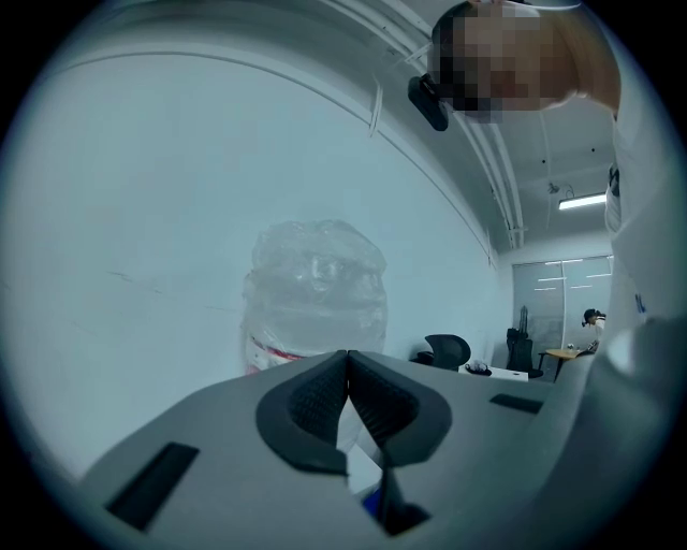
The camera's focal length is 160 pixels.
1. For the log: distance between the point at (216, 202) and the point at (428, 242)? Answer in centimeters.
92.0 centimeters
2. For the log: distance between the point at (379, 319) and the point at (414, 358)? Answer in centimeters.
64.0 centimeters
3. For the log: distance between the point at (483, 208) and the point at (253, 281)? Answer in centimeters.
297.4 centimeters
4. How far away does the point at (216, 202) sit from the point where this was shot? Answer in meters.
0.310 meters
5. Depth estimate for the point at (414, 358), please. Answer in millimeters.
683 millimeters
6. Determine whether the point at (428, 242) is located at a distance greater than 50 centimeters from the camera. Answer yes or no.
yes
